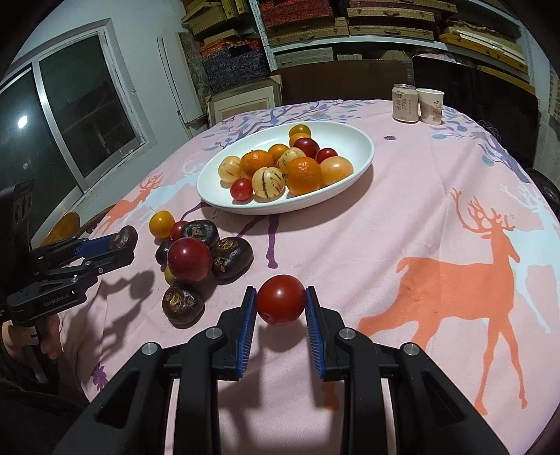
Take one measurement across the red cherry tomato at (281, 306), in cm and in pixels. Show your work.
Real size ≈ 2.8 cm
Edges: (281, 274), (281, 325)
Apparent size = 325 − 274 = 51 px
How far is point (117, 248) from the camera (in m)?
0.166
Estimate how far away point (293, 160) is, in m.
0.224
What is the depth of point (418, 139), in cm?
31.6
